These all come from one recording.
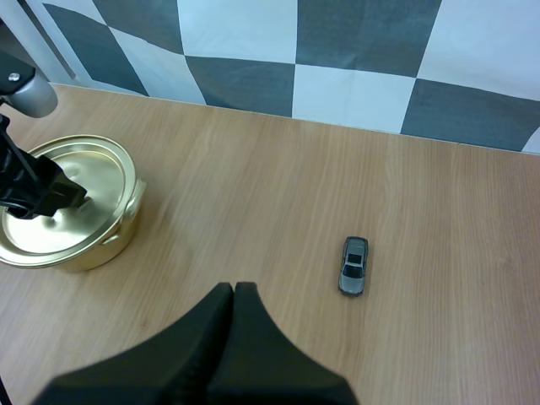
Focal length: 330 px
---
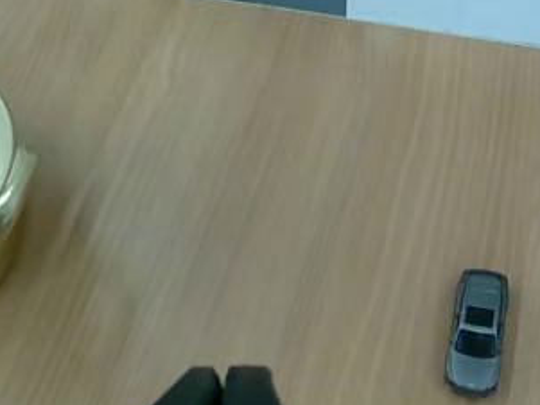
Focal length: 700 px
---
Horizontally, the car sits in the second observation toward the right.
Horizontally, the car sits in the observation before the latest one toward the right.
